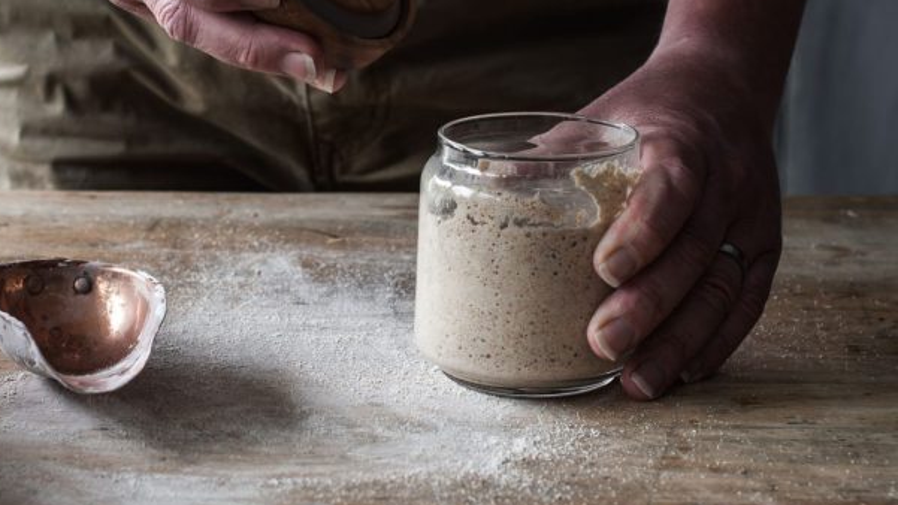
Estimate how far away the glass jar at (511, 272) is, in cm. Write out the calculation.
Edges: (525, 113), (525, 397)
True size ≈ 14.0 cm
Size in pixels = 397 − 113 = 284 px
Focal length ≈ 1520 px
Distance = focal length × true size ÷ size in pixels = 1520 × 14.0 ÷ 284 = 74.9 cm
